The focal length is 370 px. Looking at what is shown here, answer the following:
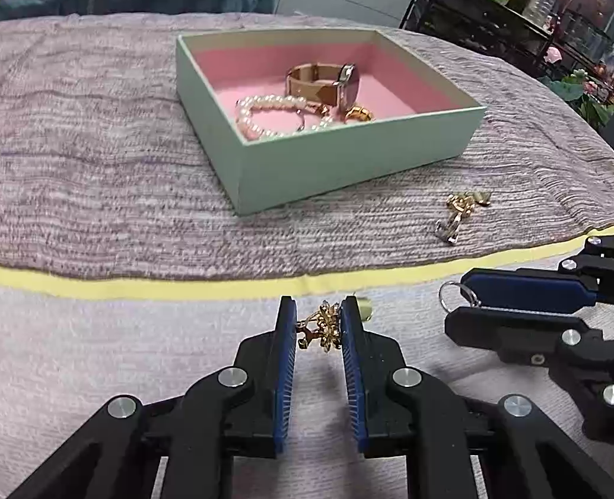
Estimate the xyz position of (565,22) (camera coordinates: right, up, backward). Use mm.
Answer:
(3315, 2796, -3082)

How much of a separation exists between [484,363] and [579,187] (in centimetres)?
25.2

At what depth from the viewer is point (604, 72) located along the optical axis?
307.8 centimetres

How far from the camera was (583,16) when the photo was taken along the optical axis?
2966 mm

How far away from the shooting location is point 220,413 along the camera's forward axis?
0.232 ft

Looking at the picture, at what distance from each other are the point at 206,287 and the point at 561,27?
5.225 m

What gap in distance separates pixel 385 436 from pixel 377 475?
7.2cm

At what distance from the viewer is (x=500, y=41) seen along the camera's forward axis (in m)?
0.747

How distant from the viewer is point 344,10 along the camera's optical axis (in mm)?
1190

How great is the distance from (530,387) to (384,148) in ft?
0.536

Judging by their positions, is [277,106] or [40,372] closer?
[40,372]

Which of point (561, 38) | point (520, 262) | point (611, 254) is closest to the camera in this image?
point (611, 254)

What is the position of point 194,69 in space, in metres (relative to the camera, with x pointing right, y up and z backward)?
(-0.072, 0.112, -0.202)

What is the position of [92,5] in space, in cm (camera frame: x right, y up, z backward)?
(-46.6, 50.3, -54.6)

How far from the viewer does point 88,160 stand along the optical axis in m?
0.193

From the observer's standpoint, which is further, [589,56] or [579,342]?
[589,56]

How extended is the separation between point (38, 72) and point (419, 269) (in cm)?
34.9

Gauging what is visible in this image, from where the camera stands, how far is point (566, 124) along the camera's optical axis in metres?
0.444

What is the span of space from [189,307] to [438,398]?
0.385 feet

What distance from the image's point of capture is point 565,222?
253 millimetres

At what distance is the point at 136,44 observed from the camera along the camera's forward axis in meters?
0.304

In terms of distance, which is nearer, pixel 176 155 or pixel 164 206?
pixel 164 206

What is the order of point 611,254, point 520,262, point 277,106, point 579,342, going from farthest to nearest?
point 277,106 → point 520,262 → point 611,254 → point 579,342
